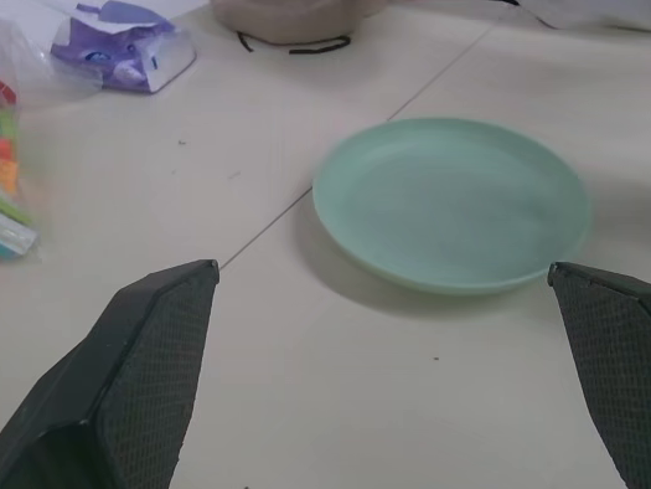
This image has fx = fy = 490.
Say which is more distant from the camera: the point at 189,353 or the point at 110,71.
the point at 110,71
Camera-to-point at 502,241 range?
approximately 12.9 in
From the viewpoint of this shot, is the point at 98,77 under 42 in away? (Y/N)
Y
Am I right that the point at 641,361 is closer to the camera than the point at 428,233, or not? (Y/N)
Y
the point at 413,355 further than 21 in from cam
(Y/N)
N
